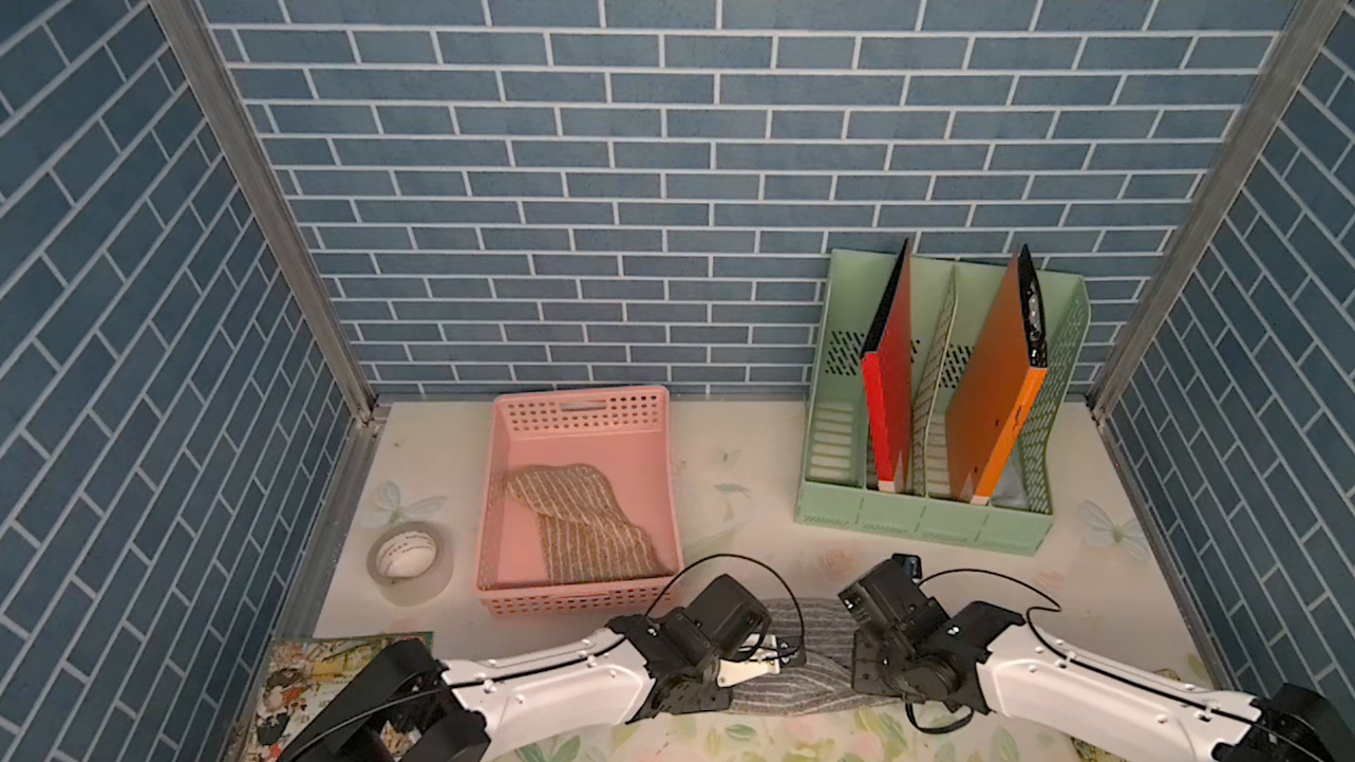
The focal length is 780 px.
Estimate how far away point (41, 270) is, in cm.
65.6
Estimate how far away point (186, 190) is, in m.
0.853
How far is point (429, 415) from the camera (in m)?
1.262
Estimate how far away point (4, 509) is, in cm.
62.3
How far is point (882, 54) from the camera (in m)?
0.862
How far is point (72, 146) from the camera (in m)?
0.691
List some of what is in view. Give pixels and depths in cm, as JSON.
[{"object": "orange folder", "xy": [999, 386], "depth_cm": 84.8}, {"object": "clear tape roll", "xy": [410, 559], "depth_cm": 103.7}, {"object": "red folder", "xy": [890, 366], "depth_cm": 88.9}, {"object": "green file organizer rack", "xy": [836, 487], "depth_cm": 102.8}]
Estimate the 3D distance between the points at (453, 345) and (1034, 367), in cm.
82.0
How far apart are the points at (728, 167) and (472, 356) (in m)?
0.499
